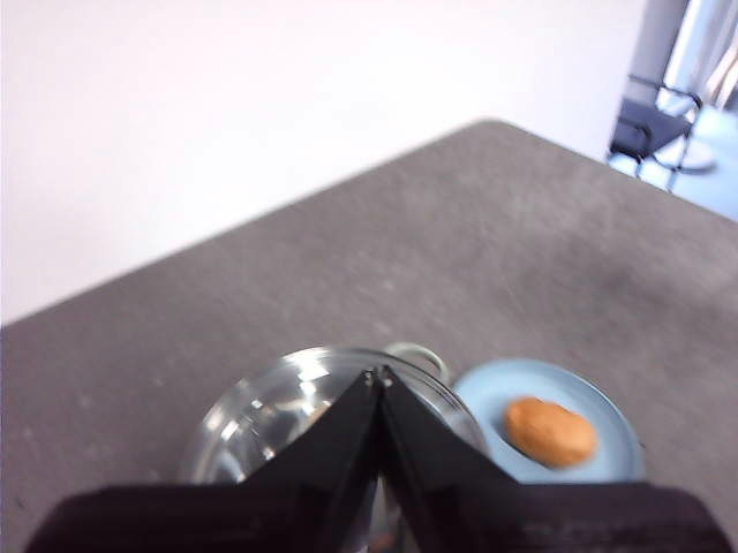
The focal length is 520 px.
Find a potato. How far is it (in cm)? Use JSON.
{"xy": [550, 431], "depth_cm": 52.8}
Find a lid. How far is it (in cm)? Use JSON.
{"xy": [270, 415], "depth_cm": 47.9}
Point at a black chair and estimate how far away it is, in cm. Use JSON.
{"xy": [650, 115], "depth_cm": 201.5}
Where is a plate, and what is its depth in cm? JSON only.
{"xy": [594, 398], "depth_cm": 60.3}
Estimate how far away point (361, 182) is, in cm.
100.7
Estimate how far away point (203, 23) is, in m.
0.706
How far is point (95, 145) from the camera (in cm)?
69.3
